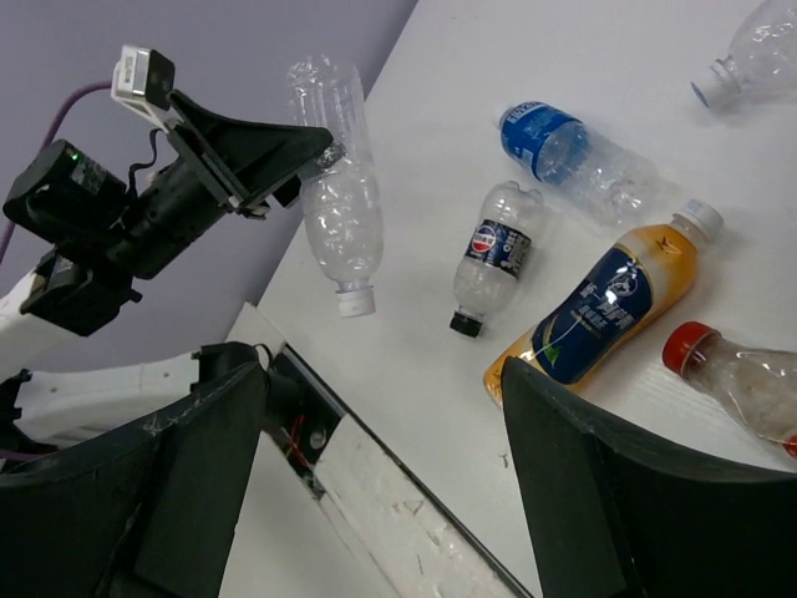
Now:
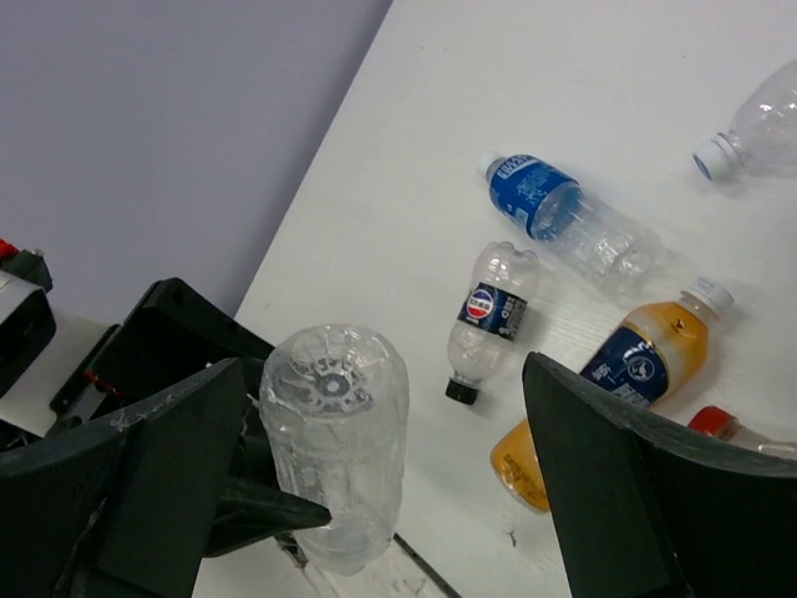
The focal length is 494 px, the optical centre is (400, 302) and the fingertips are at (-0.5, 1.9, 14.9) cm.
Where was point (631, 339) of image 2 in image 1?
[619, 259]
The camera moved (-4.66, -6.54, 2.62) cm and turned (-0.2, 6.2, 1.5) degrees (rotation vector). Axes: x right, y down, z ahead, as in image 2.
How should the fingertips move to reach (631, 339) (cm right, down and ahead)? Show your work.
Same point in image 1: (619, 259)
Lens distortion: small
With the camera's turn undone = (619, 259) rotated by (0.2, -6.2, -1.5) degrees = (557, 254)
Disparity in y = 254 − 339 = -85 px
Pixels from centre = 254 − 302 = -48 px
Depth = (focal length × move down − pixels from centre × move ahead) / disparity = (494 × (-6.54) − (-48) × 2.62) / (-85) = (-3230.76 − (-125.76)) / (-85) = -3105 / (-85) = 36.5 cm
Right of the camera = (x − centre x) × depth / focal length = (631 − 400) × 36.5 / 494 = 17.1 cm
Down from the camera = (y − centre y) × depth / focal length = (339 − 302) × 36.5 / 494 = 2.7 cm
Offset = (right, down, depth) − fingertips = (17.1, 2.7, 36.5) − (-0.5, 1.9, 14.9) = (17.6, 0.8, 21.6) cm
Between the fingers? no
